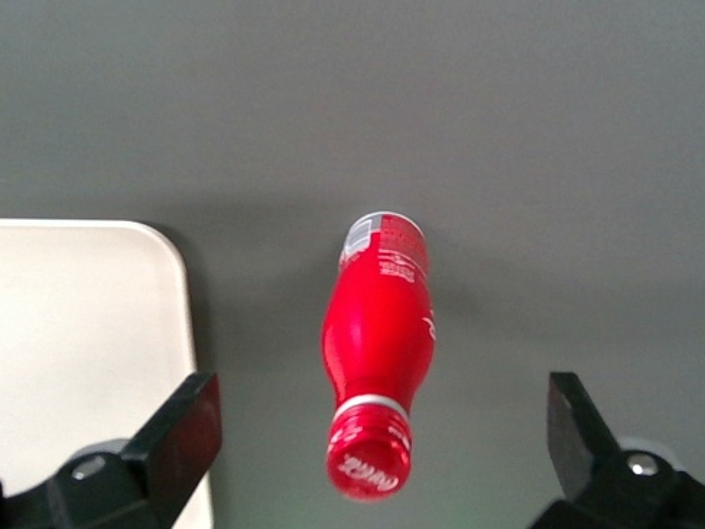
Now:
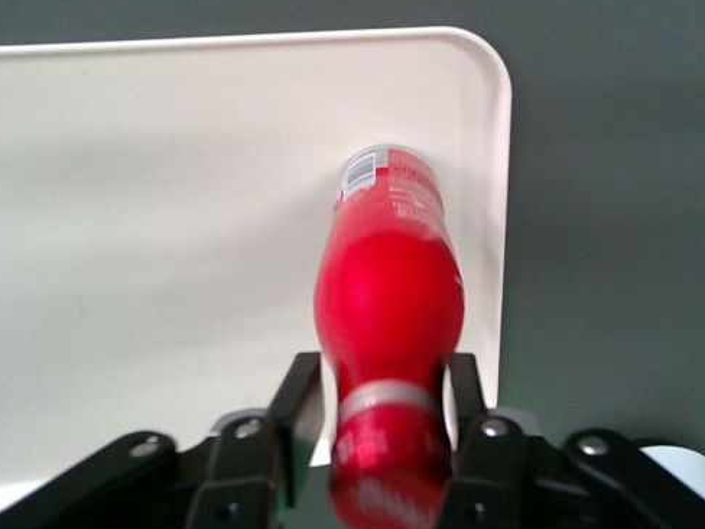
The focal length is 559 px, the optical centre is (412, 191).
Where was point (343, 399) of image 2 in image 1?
moved
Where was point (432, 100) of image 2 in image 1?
[133, 282]
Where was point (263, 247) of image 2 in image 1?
[8, 382]
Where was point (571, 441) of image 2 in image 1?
on the gripper
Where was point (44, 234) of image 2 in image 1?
out of view
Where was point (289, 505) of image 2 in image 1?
on the gripper
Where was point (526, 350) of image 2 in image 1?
[240, 489]
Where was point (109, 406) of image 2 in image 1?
out of view
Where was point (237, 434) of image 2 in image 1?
on the gripper
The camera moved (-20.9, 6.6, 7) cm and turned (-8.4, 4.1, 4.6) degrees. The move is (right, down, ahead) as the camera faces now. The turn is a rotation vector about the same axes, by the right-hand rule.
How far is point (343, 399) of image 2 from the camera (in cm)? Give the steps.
In image 1: it moved, so can't triangulate
Estimated depth ≈ 14.4 cm
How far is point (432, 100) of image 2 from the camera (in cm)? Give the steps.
In image 1: (133, 282)
Lens distortion: small
With the camera's turn undone = (133, 282) rotated by (8.4, -4.1, -4.6) degrees = (91, 225)
Parallax in x = 91 − 432 = -341 px
Pixels from centre = 91 − 412 = -321 px
Depth = (focal length × move right − pixels from centre × move ahead) / parallax = (559 × (-20.9) − (-321) × 7) / (-341) = (-11683.1 − (-2247)) / (-341) = -9436.1 / (-341) = 27.7 cm
